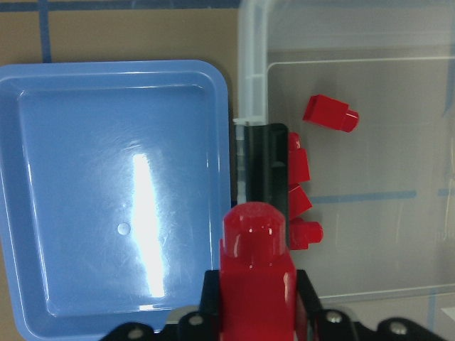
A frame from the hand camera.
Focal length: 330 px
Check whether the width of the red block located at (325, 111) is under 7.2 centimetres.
yes

